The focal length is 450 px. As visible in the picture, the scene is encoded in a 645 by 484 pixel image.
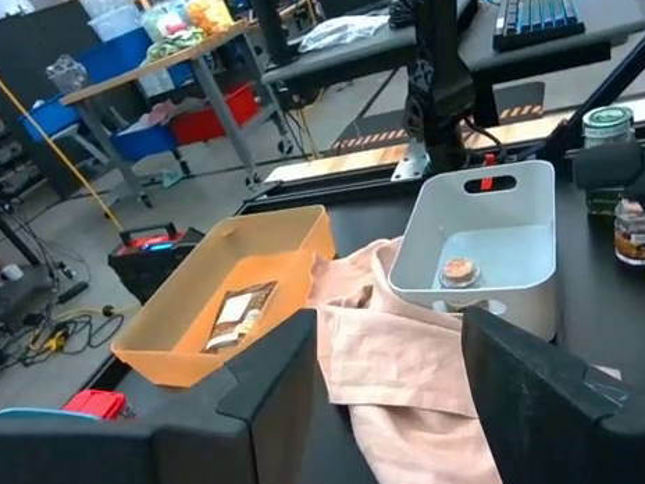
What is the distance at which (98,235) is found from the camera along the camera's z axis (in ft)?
12.616

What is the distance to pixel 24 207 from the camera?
16.254 ft

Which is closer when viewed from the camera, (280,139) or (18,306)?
(18,306)

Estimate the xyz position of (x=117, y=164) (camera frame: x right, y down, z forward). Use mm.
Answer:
(-1631, -616, 3698)

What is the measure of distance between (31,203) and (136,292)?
3514 mm

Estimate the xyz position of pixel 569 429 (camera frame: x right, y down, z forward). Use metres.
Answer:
(0.035, 0.027, 0.061)

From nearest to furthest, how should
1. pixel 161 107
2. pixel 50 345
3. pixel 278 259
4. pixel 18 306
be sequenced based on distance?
pixel 278 259 < pixel 50 345 < pixel 18 306 < pixel 161 107

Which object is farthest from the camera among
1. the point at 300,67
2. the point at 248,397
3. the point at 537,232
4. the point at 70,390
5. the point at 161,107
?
the point at 161,107

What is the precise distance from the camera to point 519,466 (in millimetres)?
76

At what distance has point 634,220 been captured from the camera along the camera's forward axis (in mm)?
386

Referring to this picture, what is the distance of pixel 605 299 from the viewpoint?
1.269 ft

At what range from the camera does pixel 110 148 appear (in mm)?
3628

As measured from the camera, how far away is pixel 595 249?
43.9cm

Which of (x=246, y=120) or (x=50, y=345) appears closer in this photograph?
(x=50, y=345)

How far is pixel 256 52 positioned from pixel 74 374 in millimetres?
2534

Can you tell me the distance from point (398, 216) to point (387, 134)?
2.625 metres

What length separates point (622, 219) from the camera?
1.300 ft

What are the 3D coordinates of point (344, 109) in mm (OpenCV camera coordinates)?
(189, -1126, 3831)

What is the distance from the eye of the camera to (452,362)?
355mm

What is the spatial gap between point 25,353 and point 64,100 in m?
1.729

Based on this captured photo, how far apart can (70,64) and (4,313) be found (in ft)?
5.630

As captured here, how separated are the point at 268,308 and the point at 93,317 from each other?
103.10 inches

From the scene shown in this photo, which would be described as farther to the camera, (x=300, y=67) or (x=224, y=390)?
(x=300, y=67)
